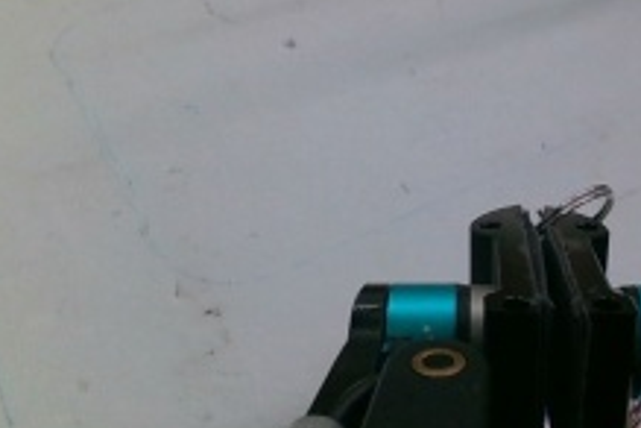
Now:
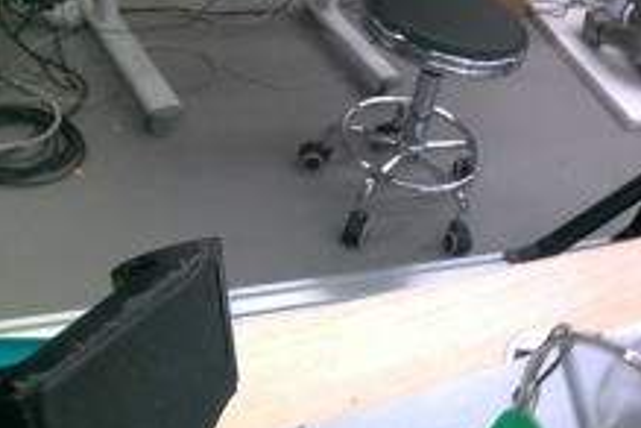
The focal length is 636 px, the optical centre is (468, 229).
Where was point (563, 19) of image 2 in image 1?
out of view
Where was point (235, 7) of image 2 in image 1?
out of view
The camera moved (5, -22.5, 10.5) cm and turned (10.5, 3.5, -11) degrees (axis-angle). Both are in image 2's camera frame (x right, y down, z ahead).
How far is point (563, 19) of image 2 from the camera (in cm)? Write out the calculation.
In image 1: out of view, so can't triangulate
Depth by eye ≈ 239.1 cm
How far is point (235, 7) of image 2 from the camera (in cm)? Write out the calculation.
In image 1: out of view, so can't triangulate
Depth by eye ≈ 181.1 cm
